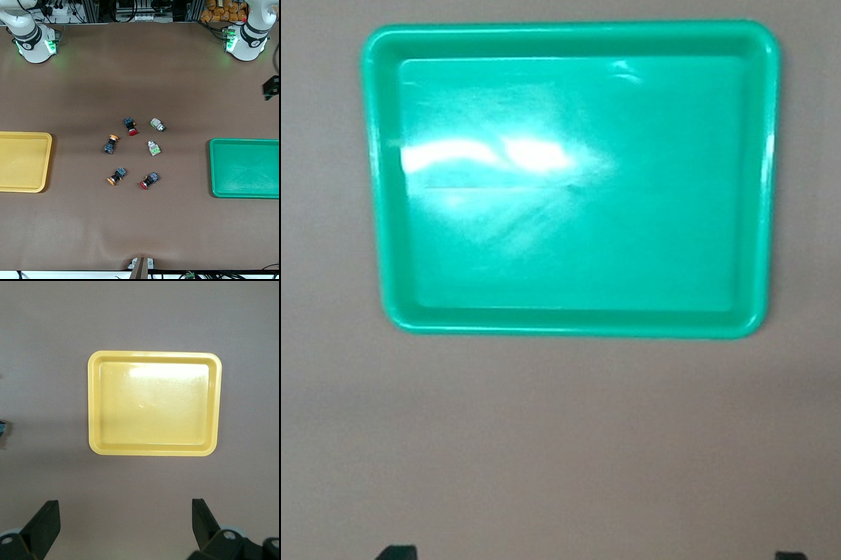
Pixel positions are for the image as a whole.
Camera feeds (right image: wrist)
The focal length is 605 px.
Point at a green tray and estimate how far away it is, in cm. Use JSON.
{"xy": [575, 179], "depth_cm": 52.3}
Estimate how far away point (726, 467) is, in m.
0.583
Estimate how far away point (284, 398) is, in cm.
59.0
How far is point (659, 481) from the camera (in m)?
0.590
